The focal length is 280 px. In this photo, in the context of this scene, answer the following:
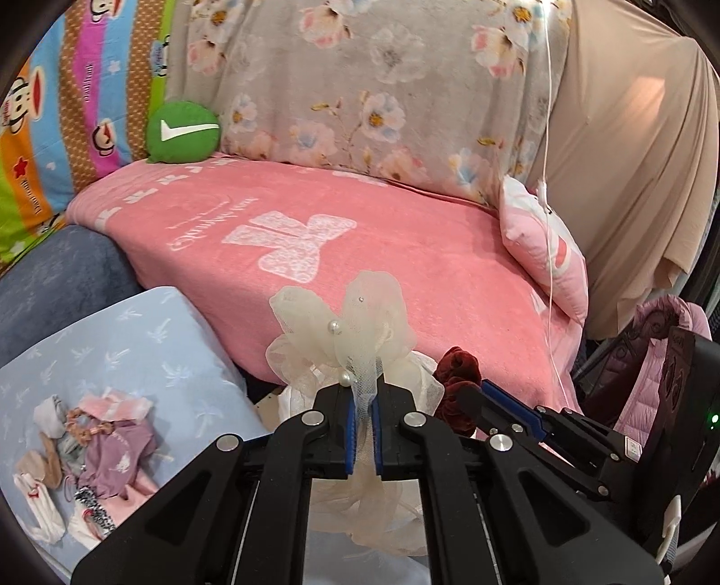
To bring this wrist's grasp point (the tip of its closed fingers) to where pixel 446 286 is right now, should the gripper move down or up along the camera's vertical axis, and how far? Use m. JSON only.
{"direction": "up", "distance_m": 0.049}

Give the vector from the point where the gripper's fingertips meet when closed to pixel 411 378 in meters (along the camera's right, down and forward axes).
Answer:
(0.023, 0.007, 0.002)

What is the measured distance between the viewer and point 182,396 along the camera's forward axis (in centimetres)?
28.2

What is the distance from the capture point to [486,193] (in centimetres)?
85.9

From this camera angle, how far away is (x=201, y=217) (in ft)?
1.782

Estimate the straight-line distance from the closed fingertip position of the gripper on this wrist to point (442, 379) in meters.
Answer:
0.071

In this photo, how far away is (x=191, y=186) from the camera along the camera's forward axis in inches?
26.64

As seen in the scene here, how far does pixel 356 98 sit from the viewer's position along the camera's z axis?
29.54 inches

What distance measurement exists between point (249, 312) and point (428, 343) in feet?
0.985

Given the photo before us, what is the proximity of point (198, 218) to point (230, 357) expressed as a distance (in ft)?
1.066

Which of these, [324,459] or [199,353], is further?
[199,353]

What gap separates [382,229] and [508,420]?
0.563m

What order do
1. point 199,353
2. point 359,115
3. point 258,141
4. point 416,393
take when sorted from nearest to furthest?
point 416,393, point 199,353, point 359,115, point 258,141

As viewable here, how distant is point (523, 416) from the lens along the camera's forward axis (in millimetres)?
128

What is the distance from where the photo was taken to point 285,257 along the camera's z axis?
1.576ft

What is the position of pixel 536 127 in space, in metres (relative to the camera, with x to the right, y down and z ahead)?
(0.531, -0.521, 0.628)

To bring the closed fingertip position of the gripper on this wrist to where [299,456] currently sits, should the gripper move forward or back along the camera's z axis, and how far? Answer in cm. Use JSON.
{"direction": "back", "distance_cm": 6.9}

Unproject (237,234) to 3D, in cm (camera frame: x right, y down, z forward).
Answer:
(-26.2, -12.1, 51.0)

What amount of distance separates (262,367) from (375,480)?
0.456m

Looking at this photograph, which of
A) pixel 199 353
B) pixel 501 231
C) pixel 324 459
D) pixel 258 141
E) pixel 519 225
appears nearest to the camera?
pixel 324 459

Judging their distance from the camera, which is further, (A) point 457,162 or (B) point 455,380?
(A) point 457,162

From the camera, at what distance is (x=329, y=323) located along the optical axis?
12.7 centimetres

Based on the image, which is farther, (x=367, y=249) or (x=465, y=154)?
(x=465, y=154)

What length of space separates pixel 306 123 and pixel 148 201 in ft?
1.973

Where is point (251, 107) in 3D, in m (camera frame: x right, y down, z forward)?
(-0.447, -0.726, 0.828)

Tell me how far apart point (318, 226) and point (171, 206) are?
41.2 centimetres

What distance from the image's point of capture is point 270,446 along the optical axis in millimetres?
64
